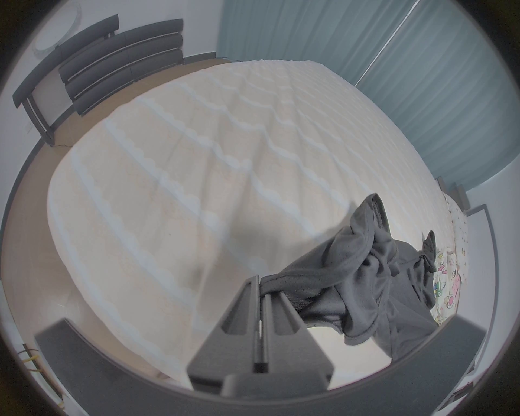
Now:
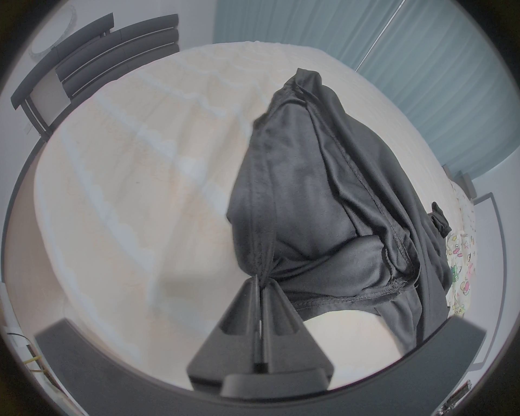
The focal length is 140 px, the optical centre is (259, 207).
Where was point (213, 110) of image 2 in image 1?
[227, 161]
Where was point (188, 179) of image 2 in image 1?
[213, 234]
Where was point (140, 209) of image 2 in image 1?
[177, 259]
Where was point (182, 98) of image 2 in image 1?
[197, 143]
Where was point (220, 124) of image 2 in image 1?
[235, 178]
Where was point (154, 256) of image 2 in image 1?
[193, 294]
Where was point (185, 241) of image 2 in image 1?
[216, 282]
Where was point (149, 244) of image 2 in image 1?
[188, 285]
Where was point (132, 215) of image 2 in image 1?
[170, 263]
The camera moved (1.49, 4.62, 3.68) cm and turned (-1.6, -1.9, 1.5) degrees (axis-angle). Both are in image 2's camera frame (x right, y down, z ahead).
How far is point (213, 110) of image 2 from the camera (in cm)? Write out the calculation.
Match in image 1: (227, 161)
Lens distortion: too large to triangulate
Depth ≈ 13.5 cm
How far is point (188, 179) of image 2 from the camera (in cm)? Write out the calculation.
Match in image 1: (213, 234)
Lens distortion: too large to triangulate
Depth ≈ 10.2 cm
